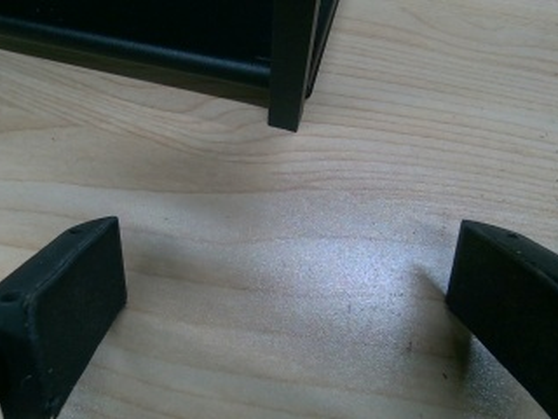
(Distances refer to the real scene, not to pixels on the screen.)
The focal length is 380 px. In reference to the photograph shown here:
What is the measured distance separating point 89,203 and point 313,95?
4.00 inches

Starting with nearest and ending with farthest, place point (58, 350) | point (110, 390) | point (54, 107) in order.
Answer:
1. point (58, 350)
2. point (110, 390)
3. point (54, 107)

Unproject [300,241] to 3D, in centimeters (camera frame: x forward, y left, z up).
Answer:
(13.7, -0.8, -1.2)

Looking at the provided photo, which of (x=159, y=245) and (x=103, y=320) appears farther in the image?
(x=159, y=245)

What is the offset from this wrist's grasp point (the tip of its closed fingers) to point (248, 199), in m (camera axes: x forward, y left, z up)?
(0.030, 0.012, 0.010)

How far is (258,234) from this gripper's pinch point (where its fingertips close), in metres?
0.026

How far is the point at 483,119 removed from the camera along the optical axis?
165 millimetres

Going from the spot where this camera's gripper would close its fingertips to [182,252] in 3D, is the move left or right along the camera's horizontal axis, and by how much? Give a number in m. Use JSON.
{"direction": "left", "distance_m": 0.035}

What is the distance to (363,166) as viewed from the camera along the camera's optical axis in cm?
15.2

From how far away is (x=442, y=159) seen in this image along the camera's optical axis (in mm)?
155

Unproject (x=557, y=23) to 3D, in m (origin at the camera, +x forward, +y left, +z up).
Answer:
(0.193, -0.134, 0.090)

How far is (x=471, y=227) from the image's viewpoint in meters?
0.092

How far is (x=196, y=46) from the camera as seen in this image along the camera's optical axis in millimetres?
145

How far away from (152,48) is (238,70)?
0.119ft

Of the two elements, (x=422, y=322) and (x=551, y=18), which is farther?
(x=551, y=18)

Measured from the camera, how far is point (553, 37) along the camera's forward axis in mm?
189

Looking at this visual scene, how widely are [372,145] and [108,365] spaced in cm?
12.4

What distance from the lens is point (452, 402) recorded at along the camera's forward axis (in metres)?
0.119

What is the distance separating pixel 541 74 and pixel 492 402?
14.3cm

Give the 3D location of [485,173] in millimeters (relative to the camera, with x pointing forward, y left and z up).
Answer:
(153, -80, 14)

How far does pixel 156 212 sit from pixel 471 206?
11.8 centimetres

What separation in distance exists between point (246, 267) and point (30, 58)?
142 millimetres

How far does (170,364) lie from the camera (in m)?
0.118

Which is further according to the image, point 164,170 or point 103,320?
point 164,170

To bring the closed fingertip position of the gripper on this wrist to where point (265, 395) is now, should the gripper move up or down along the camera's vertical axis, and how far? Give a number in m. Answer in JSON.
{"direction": "down", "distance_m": 0.051}

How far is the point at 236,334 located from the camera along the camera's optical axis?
0.404ft

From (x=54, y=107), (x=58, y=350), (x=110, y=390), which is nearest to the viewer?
(x=58, y=350)
